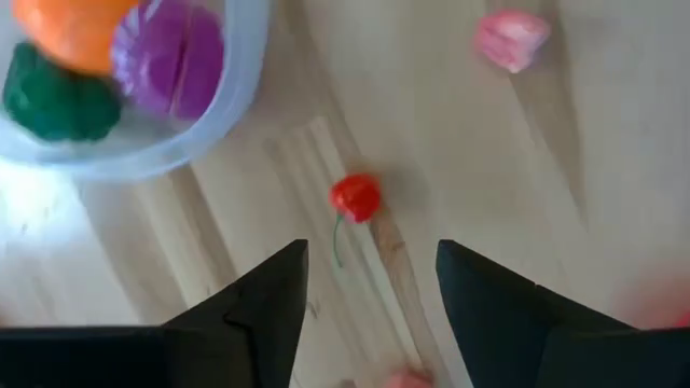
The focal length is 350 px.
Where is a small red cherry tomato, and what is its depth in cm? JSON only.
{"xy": [356, 192], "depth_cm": 17.4}
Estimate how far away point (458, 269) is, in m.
0.090
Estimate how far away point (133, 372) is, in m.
0.036
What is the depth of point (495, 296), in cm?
7.4
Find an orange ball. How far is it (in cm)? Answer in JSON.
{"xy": [68, 26], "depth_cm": 15.4}
